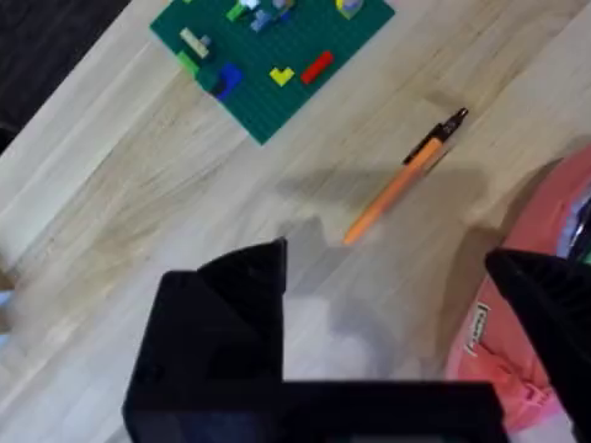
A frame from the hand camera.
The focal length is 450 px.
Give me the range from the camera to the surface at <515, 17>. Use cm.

37.4 centimeters

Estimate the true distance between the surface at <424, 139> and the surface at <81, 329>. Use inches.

13.8 inches

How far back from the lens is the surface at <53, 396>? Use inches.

16.3 inches

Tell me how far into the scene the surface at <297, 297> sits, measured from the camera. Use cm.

38.4 centimeters

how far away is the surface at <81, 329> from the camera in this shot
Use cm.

41.5 centimeters

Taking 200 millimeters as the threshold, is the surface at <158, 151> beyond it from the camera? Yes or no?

yes

